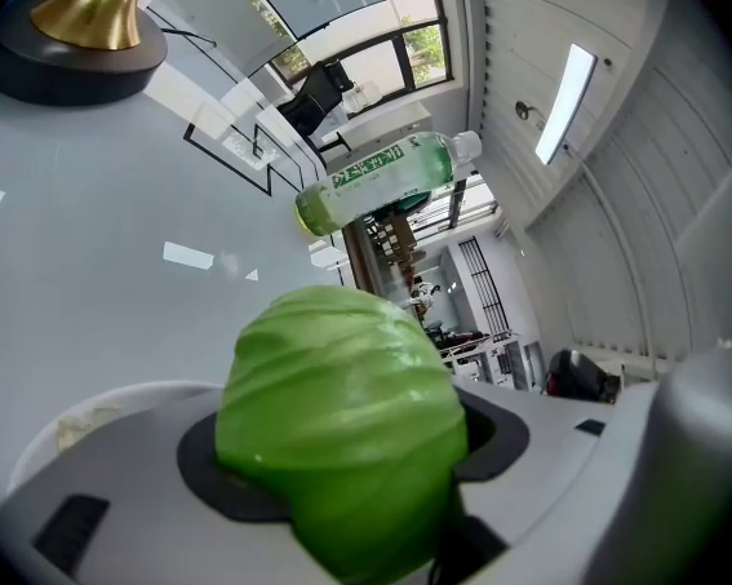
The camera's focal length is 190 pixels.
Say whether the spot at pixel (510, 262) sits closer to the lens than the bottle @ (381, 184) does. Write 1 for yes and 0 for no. 0
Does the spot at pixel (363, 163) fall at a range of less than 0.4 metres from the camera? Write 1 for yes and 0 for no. 1
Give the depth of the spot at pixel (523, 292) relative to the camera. 5.397 metres.
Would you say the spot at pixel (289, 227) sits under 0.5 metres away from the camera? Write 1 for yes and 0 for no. 1
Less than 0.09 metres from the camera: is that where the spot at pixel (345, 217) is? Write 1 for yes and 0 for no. 0
